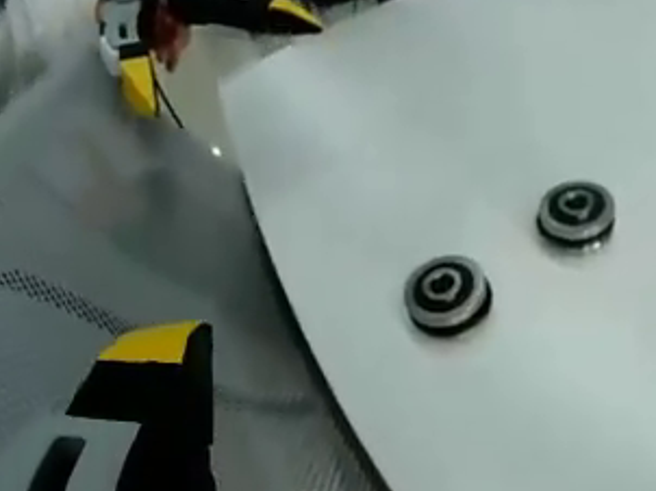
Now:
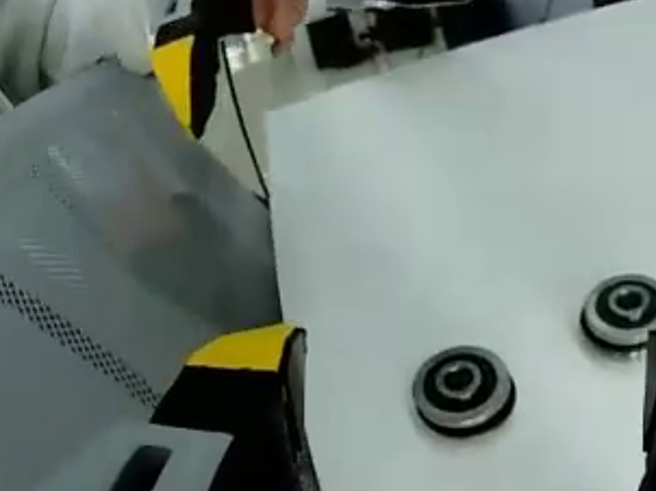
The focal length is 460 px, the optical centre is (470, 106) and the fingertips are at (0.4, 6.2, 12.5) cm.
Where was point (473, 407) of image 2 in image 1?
[457, 306]
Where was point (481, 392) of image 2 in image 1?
[462, 293]
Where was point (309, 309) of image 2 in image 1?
[292, 246]
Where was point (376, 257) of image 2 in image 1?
[342, 189]
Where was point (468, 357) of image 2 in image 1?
[448, 265]
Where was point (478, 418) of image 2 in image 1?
[462, 315]
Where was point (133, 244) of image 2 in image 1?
[120, 222]
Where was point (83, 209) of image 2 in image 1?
[73, 199]
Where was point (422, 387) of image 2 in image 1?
[412, 294]
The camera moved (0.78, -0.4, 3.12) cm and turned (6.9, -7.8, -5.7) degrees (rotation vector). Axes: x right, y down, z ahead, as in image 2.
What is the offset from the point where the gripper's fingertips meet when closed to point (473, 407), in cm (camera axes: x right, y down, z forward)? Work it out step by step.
Match in image 1: (457, 306)
Lens distortion: too large to triangulate
Depth: about 15.3 cm
Right of the camera: about 0.1 cm
Down from the camera: about 11.8 cm
From the fingertips = (right, down, depth) - fingertips = (0.1, 11.8, 15.3) - (0.4, 6.2, 12.5) = (-0.3, 5.6, 2.8) cm
Would the fingertips close on that exact spot? no
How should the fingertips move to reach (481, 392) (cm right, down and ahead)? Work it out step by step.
Match in image 1: (462, 293)
Lens distortion: too large to triangulate
Depth: about 15.9 cm
Right of the camera: about 0.4 cm
Down from the camera: about 11.4 cm
From the fingertips = (right, down, depth) - fingertips = (0.4, 11.4, 15.9) - (0.4, 6.2, 12.5) = (0.0, 5.2, 3.4) cm
Would the fingertips close on that exact spot? no
